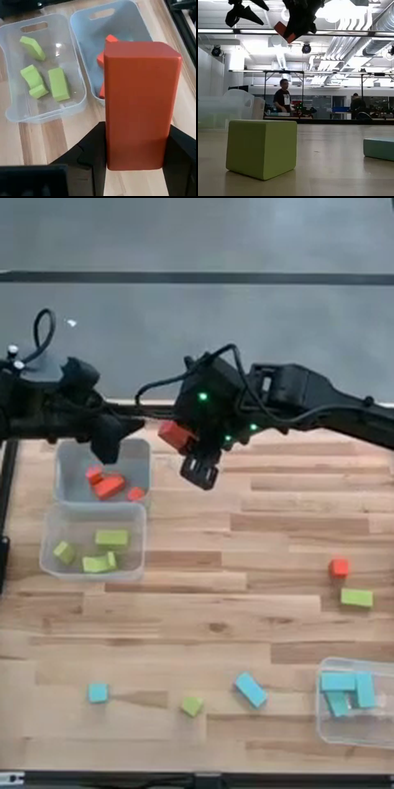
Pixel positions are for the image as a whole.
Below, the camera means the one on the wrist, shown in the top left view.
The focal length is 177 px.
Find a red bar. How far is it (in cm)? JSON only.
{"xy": [137, 103], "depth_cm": 7.7}
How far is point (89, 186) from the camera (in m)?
0.06
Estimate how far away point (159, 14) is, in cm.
45.5
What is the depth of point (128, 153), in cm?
8.9
